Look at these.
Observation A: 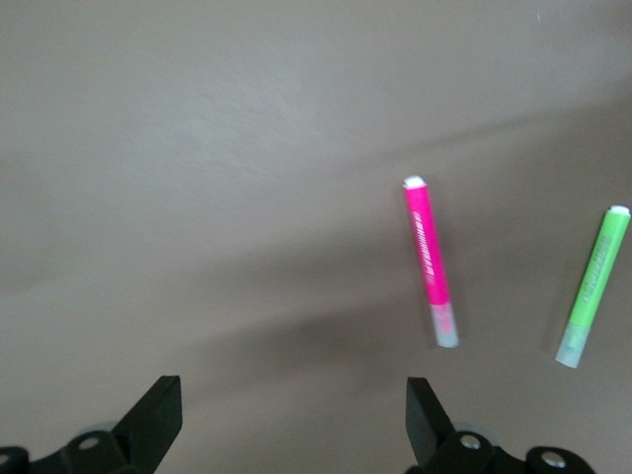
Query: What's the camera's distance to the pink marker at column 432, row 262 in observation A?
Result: About 11.2 inches from the camera.
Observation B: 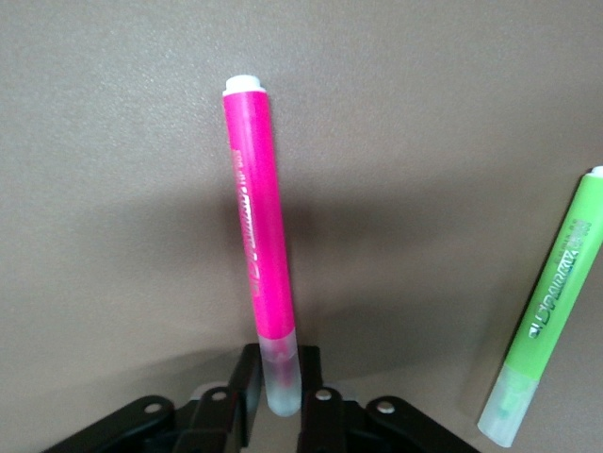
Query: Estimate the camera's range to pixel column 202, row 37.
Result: The camera is 5.0 inches from pixel column 202, row 37.
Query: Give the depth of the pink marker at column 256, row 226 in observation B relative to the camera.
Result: It's roughly 5.1 inches from the lens.
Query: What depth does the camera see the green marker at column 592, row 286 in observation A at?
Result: Around 11.6 inches.
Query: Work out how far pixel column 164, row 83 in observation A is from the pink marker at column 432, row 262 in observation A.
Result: Straight line: 8.9 inches.
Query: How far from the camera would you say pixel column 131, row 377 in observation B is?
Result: 5.9 inches from the camera.
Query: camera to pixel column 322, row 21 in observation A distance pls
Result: 10.3 inches from the camera.
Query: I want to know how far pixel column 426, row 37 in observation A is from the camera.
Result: 10.6 inches or so.
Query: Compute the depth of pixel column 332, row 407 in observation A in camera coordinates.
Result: Maybe 11.9 inches.
